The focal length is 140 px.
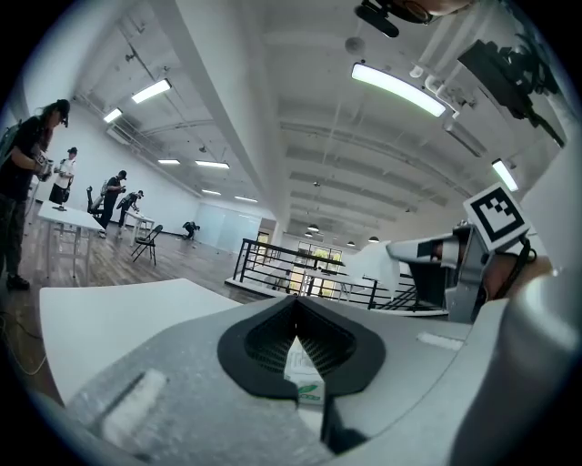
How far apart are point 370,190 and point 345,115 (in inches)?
122.11

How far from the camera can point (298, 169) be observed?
4.28 meters

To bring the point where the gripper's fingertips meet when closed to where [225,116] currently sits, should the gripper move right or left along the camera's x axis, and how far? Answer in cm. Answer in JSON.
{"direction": "left", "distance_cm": 68.1}

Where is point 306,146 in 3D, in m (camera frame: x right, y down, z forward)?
(0.328, -2.077, 3.032)

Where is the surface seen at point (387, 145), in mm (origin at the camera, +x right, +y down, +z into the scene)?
(1756, -1587, 1989)

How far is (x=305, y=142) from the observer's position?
9.499ft

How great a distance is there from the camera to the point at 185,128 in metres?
2.55

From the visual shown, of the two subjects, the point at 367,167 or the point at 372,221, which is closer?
the point at 367,167

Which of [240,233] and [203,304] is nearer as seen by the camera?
[203,304]

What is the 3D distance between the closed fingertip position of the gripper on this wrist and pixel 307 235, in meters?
5.45

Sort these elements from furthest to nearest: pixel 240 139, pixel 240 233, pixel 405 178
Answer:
1. pixel 240 233
2. pixel 405 178
3. pixel 240 139

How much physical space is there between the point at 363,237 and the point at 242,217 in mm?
4934

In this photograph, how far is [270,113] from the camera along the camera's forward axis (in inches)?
70.35

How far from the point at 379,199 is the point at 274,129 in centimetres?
408.8

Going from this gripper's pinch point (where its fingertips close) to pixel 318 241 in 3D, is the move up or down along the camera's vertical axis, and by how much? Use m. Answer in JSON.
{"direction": "down", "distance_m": 0.378}

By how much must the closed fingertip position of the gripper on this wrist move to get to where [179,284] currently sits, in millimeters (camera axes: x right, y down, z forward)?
(-488, 174, 356)

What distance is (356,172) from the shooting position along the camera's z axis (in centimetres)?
317.3

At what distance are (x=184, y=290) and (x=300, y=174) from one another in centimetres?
463.6

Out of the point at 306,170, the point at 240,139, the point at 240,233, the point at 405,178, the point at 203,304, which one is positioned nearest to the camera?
the point at 203,304

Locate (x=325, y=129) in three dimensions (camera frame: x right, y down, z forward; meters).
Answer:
(0.593, -1.852, 2.139)

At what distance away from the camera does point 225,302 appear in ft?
1.58

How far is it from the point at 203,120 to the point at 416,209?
7.21 m

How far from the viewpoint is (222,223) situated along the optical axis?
499.2 cm

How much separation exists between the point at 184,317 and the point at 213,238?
5447mm

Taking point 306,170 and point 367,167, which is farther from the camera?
point 306,170

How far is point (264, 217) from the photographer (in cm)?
499.8

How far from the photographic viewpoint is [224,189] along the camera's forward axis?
494.7 centimetres
